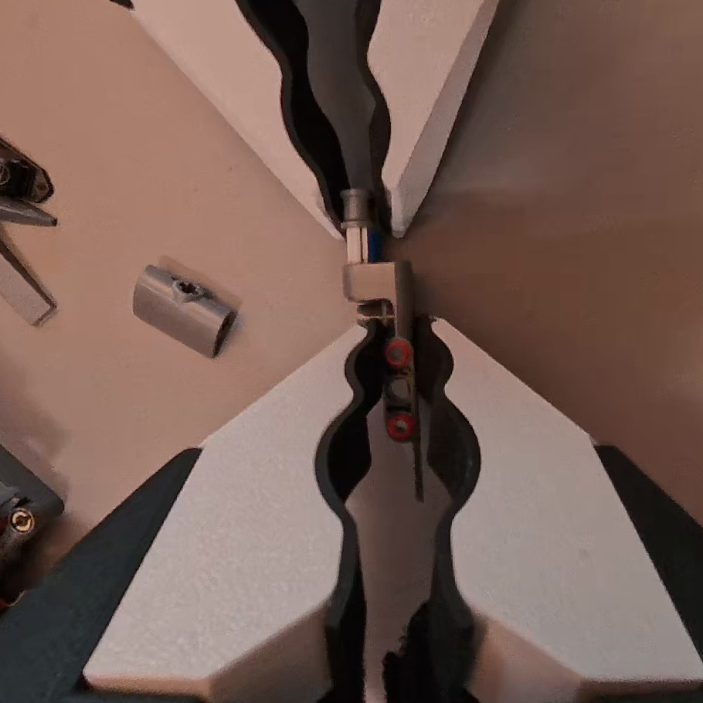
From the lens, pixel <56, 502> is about 7 inches away.
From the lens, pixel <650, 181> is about 6 inches away.
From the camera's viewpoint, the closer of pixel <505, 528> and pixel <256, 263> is pixel <505, 528>.
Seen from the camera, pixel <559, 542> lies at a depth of 3 inches.
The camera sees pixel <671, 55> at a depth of 6 inches.
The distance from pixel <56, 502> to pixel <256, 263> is 3 inches.
